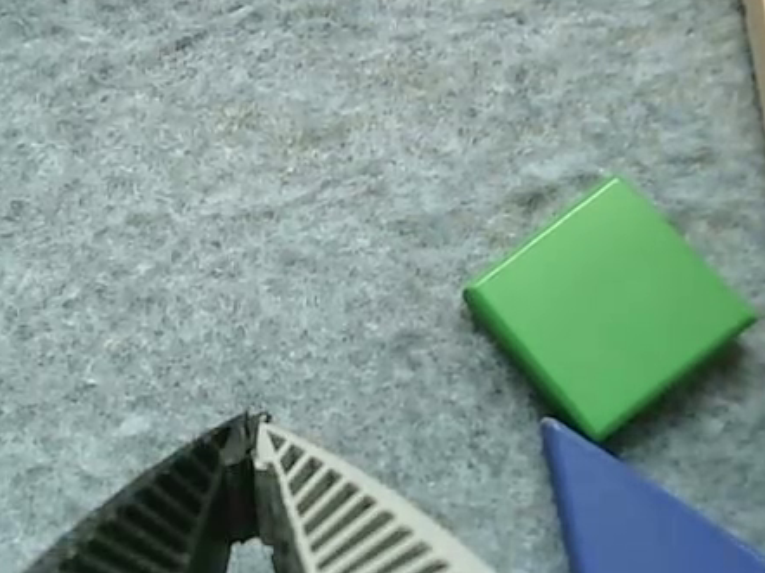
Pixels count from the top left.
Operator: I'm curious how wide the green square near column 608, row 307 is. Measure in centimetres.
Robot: 3.5 centimetres
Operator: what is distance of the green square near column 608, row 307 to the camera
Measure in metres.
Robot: 0.135 metres
